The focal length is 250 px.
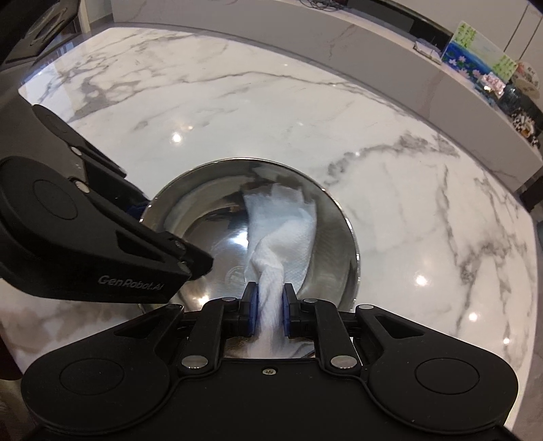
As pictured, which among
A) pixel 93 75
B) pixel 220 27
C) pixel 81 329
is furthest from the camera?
pixel 220 27

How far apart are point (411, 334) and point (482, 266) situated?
0.28 m

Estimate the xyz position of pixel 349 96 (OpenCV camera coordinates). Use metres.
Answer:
(0.121, -0.203, 0.341)

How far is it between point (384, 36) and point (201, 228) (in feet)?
4.28

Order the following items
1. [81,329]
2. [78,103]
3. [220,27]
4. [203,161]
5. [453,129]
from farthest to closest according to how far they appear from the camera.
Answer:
[220,27] → [453,129] → [78,103] → [203,161] → [81,329]

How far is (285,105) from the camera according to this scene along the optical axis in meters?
0.31

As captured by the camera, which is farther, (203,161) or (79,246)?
(203,161)

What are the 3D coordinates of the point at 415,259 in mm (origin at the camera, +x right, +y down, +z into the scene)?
(148, 31, 228)

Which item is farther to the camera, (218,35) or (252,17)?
(218,35)

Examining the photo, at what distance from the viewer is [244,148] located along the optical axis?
26.2 cm

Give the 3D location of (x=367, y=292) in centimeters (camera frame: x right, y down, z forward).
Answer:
(8.5, 5.6, 20.7)

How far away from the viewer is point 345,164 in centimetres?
27.1

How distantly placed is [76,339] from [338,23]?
1.43 meters

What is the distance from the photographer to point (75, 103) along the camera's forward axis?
28.2 centimetres

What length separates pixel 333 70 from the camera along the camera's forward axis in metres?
1.15

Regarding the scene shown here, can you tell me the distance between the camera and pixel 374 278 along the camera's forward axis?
0.701 ft

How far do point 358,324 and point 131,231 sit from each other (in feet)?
0.32

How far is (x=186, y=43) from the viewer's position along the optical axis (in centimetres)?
38.2

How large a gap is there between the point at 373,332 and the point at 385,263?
169 mm

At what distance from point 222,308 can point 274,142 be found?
22.0 centimetres

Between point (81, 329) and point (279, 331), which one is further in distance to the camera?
point (81, 329)

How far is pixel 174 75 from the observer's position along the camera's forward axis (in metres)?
0.32

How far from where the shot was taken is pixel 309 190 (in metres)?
0.16
